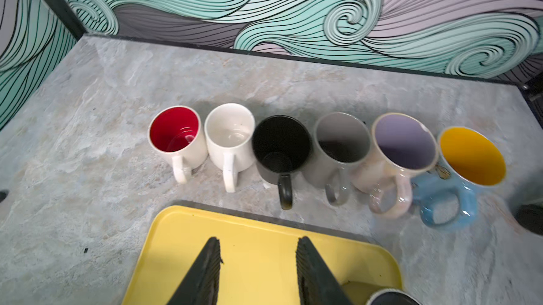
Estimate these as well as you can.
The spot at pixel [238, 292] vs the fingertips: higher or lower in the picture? The spot at pixel [238, 292] is lower in the picture.
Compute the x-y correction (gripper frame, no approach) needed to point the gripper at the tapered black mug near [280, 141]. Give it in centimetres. You'd move 4.5 cm to the right and 9.3 cm down.
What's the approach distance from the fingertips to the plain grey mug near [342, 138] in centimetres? Around 23.2 cm to go.
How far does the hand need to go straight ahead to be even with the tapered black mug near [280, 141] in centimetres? 25.5 cm or so.
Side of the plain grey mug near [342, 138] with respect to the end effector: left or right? Going by the photo, right.
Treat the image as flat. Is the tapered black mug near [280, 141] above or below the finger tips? The tapered black mug near [280, 141] appears above the finger tips in the image.
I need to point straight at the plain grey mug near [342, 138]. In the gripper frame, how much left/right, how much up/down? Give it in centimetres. In the gripper frame, pointing the fingers straight at the plain grey mug near [342, 138] calls for a shift of 14.1 cm to the right and 7.6 cm down.
